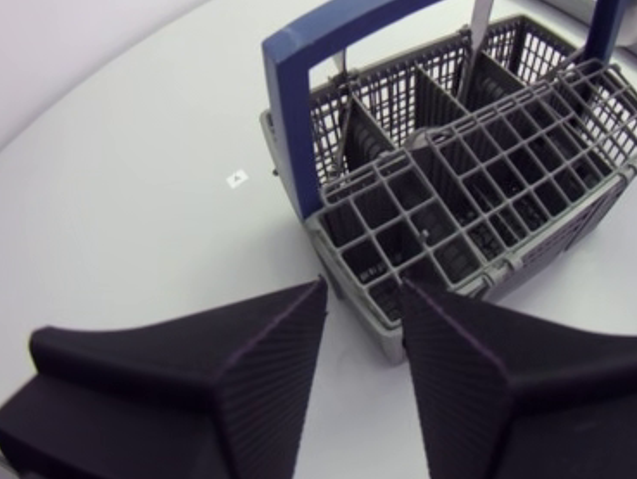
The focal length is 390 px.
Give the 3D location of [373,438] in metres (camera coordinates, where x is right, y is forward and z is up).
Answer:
(0.033, 0.239, -0.135)

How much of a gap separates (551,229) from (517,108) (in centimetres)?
7.6

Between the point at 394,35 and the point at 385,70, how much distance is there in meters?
0.239

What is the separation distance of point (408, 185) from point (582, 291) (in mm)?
178

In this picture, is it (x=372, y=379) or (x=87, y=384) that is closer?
(x=87, y=384)

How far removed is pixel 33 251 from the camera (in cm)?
36.8

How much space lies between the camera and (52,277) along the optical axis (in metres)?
0.347

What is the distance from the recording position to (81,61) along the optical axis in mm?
500

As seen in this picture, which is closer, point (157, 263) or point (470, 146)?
point (470, 146)

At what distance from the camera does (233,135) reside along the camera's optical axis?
384 mm

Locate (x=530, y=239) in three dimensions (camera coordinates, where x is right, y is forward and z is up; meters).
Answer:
(0.099, 0.165, -0.002)

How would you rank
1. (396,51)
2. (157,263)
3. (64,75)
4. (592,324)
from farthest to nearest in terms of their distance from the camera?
(64,75), (396,51), (157,263), (592,324)

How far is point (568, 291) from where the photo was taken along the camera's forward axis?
0.831ft

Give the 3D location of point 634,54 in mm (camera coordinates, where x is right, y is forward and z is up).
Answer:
(413, 345, 230)

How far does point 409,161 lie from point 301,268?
0.140m

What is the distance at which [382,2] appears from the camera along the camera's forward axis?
107 mm

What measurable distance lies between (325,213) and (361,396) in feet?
0.463

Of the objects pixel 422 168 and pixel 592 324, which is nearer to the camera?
pixel 422 168

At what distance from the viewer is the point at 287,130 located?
0.136 m

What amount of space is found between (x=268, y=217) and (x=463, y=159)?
182 mm

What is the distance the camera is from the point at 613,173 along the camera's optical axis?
0.555ft

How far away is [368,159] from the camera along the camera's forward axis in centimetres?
23.7

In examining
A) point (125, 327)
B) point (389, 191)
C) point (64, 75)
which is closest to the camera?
point (389, 191)
